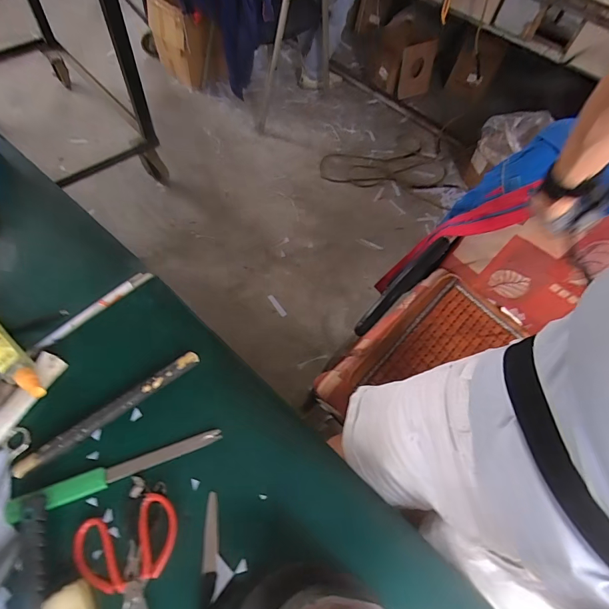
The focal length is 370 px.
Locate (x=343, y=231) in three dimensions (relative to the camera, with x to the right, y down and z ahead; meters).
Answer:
(0.162, -0.319, 1.647)

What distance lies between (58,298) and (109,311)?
11.5cm

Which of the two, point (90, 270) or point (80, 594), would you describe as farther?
point (90, 270)

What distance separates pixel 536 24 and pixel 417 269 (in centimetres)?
142.9

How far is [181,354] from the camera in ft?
1.77

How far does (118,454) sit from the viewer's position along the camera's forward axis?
474mm

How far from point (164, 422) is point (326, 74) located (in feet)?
8.21

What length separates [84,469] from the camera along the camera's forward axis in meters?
0.46

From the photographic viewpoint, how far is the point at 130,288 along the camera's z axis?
0.61 m

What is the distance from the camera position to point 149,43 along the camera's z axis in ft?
6.37

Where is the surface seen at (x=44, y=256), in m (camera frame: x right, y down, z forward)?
(-0.442, -0.082, 0.594)

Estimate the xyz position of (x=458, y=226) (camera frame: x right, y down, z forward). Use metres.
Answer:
(0.332, -0.169, 0.843)

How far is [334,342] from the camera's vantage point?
142.8 centimetres

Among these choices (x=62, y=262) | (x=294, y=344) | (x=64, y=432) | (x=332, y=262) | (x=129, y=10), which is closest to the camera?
(x=64, y=432)

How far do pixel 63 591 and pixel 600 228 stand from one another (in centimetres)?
94.6

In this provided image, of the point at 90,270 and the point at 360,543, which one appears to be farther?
the point at 90,270

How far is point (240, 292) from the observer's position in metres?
1.44

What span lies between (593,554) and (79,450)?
550 millimetres

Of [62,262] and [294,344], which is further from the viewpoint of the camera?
[294,344]

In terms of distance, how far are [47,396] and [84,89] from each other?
1906 mm

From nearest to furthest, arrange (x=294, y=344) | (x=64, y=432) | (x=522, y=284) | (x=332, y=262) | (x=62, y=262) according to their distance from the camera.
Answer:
(x=64, y=432) → (x=62, y=262) → (x=522, y=284) → (x=294, y=344) → (x=332, y=262)

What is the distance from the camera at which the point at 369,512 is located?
1.598 feet

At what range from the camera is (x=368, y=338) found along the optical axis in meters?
0.84
